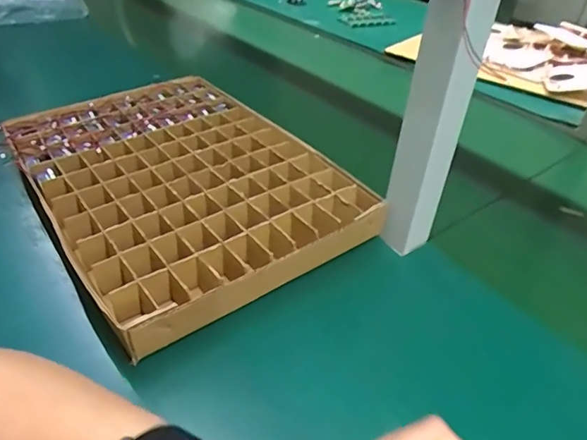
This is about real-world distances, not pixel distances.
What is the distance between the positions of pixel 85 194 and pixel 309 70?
1.450m

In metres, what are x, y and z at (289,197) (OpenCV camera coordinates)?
(-0.005, -0.024, 0.513)

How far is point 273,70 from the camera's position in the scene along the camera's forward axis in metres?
1.710

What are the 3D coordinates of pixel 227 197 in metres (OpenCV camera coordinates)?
(-0.071, -0.024, 0.512)

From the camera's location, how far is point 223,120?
614 millimetres

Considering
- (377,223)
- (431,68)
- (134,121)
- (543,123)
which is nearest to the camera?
(431,68)

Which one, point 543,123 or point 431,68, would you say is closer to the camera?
point 431,68

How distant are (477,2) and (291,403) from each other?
36.3 centimetres

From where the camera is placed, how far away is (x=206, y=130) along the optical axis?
0.596 metres

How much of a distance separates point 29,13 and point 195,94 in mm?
730

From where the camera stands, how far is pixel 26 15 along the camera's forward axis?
1.081 metres

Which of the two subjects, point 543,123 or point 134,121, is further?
point 543,123

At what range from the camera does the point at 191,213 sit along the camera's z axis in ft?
1.598

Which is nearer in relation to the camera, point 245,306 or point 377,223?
point 245,306

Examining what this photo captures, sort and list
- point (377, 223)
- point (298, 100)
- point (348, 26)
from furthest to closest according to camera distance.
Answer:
1. point (298, 100)
2. point (348, 26)
3. point (377, 223)

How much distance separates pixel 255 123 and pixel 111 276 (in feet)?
0.930

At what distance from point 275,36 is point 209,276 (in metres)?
1.271

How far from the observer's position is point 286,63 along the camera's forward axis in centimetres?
171.8

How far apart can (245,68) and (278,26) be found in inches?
7.63

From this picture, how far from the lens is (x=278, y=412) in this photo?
1.416 ft

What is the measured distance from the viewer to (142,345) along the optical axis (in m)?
0.377

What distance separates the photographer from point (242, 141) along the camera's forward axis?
58.4cm

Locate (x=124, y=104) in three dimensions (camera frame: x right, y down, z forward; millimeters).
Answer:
(-228, -155, 634)
